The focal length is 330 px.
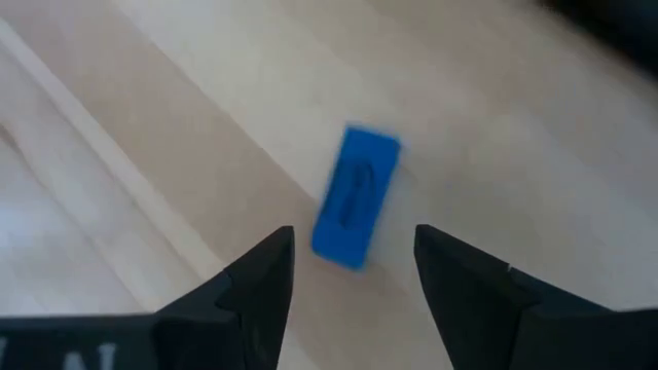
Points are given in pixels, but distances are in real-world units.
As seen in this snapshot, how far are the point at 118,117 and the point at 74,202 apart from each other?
1.97 inches

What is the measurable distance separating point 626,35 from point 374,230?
0.310 ft

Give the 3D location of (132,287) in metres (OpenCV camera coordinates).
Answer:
(-0.091, 0.048, 0.154)

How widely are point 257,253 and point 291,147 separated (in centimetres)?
5.7

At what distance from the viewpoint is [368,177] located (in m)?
0.114

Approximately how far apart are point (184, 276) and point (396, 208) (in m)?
0.097

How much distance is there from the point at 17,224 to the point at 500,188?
23.2cm

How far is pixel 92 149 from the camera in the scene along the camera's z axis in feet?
0.520

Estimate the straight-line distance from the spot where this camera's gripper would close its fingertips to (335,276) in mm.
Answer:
24

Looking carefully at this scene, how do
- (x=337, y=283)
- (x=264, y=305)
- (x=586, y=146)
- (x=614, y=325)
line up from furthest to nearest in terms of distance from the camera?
(x=337, y=283) → (x=586, y=146) → (x=264, y=305) → (x=614, y=325)

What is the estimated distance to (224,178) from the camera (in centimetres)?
13.8

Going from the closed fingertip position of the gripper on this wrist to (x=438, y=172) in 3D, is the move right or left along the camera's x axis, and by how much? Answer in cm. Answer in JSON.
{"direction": "right", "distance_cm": 2.7}

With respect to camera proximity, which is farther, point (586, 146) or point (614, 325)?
point (586, 146)

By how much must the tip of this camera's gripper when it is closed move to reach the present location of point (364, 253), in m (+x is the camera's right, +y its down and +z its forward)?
(0.002, 0.005, 0.007)

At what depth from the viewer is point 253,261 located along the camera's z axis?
0.076 meters

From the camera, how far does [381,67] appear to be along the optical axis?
0.118m

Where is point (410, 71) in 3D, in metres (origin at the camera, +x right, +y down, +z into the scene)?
(0.029, -0.040, 0.115)

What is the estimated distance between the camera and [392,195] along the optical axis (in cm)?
11.8

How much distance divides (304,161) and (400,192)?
38 millimetres

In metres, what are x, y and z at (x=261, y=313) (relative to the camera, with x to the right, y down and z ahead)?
(-0.014, 0.026, 0.068)

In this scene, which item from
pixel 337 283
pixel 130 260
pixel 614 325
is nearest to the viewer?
pixel 614 325

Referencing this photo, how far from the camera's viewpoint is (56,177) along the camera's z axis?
0.544ft

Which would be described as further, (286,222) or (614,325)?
(286,222)

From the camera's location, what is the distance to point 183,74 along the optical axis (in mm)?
142

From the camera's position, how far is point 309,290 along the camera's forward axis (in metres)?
0.128

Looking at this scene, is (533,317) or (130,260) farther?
(130,260)

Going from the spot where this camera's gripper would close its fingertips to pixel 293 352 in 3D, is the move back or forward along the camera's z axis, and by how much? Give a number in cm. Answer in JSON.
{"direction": "forward", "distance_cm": 2.1}
